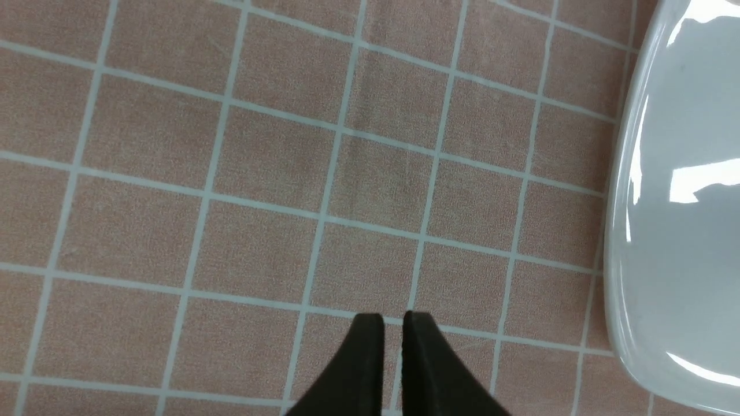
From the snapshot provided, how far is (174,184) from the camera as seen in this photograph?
21.0 centimetres

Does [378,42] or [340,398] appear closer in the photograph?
[340,398]

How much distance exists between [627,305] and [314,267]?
158mm

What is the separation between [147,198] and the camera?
0.208 meters

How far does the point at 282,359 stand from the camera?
0.734 ft

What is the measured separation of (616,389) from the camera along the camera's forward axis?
0.898 ft

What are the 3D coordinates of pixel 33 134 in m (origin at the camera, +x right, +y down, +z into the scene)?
(-0.127, -0.030, 0.196)

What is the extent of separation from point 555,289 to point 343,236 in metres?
0.113

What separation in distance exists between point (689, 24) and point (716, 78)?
0.108 feet

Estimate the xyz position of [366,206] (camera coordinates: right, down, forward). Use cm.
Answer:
(-0.3, -0.4, 23.4)

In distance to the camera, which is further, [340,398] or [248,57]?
[248,57]

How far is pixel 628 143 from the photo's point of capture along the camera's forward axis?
0.255 meters

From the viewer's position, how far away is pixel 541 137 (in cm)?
25.9

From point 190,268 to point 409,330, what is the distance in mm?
135

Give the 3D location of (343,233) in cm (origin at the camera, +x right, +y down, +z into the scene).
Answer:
(-1.3, 0.8, 23.1)

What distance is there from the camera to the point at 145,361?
0.208 m

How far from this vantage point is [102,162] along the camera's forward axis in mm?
203

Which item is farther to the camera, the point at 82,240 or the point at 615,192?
the point at 615,192

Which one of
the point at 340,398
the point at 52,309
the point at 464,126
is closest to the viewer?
the point at 340,398

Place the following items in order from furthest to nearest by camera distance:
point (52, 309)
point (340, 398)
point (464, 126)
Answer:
point (464, 126)
point (52, 309)
point (340, 398)

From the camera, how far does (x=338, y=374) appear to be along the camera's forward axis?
0.287ft

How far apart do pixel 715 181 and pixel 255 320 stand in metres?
0.247

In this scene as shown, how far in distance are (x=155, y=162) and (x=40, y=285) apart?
6.2 cm
